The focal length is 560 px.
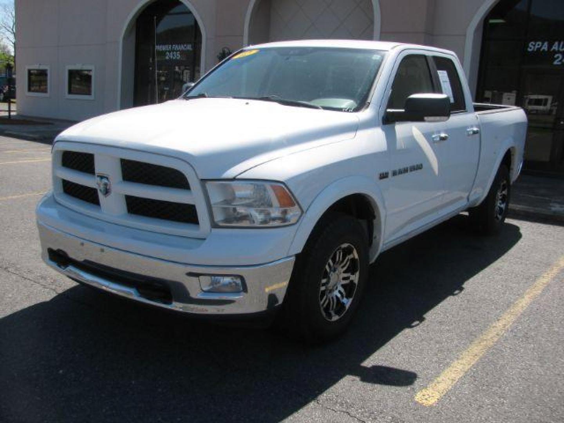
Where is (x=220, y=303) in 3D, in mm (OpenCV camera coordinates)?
(-328, 489, 2965)

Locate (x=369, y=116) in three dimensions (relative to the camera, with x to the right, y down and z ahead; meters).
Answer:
(0.61, -0.66, 3.88)

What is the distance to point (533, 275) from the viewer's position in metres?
5.36

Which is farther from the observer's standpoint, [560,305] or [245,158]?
[560,305]

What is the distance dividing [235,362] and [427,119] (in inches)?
85.8

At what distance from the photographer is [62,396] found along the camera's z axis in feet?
9.71

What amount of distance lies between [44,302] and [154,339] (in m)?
1.06

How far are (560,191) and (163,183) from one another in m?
9.11

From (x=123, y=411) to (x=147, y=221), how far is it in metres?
1.01

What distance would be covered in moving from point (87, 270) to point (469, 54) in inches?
433

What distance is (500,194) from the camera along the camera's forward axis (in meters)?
6.65

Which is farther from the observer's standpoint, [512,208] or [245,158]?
[512,208]

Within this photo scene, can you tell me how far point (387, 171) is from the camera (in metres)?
3.89

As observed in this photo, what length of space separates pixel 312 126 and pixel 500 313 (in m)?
2.21

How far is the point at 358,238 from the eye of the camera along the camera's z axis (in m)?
3.65

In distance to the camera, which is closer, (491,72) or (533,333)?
(533,333)

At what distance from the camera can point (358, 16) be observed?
1386 centimetres

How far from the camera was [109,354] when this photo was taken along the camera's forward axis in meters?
3.43

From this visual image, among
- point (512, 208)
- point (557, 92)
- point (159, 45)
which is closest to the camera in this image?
point (512, 208)

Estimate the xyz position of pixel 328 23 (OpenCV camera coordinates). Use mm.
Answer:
(1200, -4866, 14398)

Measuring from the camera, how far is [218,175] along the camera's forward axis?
295 centimetres

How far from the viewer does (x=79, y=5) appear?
70.4 ft

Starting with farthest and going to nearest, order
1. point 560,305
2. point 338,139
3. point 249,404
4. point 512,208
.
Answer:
point 512,208 → point 560,305 → point 338,139 → point 249,404
